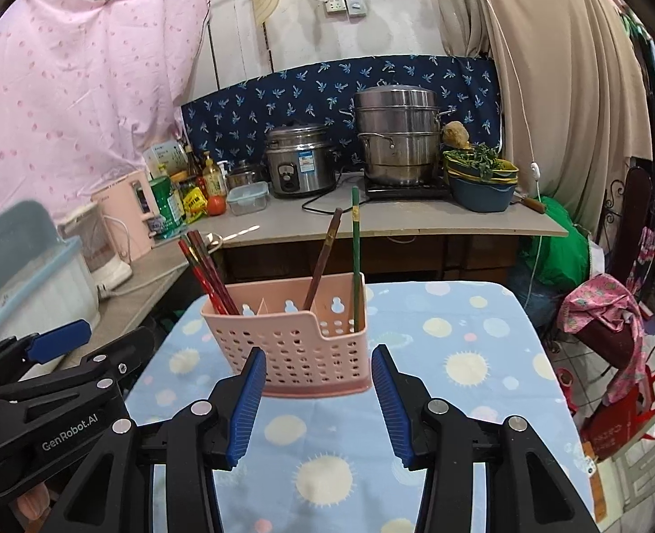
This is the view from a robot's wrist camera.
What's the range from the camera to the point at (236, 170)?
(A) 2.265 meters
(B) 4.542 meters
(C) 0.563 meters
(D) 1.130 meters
(D) 1.130 meters

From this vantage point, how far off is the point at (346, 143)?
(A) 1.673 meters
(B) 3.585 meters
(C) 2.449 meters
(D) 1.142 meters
(D) 1.142 meters

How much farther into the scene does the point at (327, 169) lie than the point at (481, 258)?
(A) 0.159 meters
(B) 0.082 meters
(A) 0.159 meters

